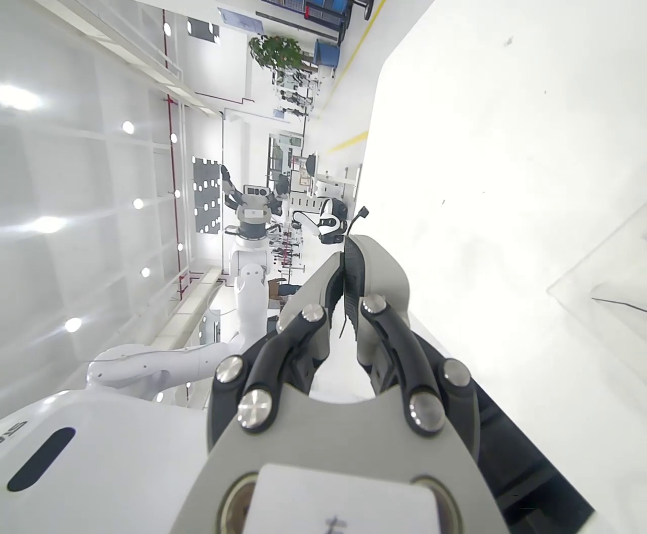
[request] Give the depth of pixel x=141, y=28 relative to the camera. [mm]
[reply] 4715 mm
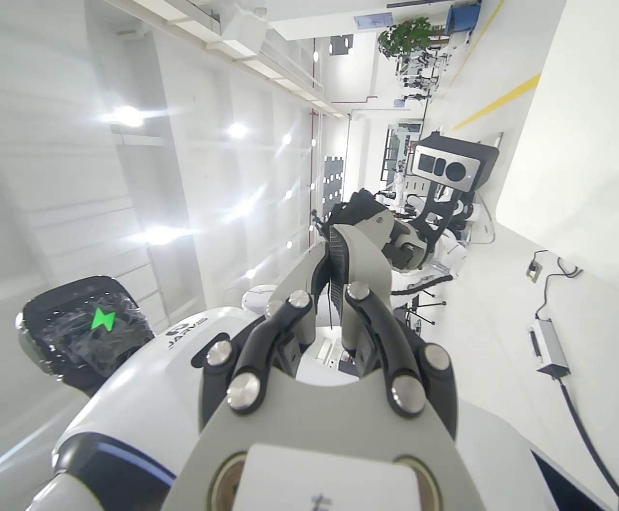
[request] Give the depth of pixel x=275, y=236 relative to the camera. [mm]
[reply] 6709 mm
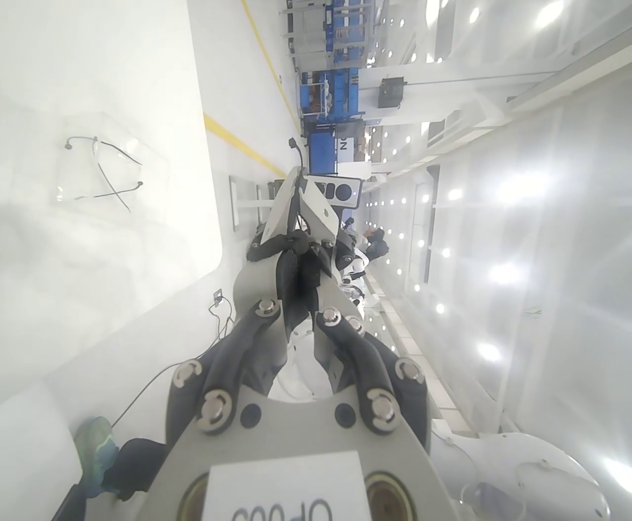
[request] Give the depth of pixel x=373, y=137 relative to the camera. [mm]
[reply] 6427 mm
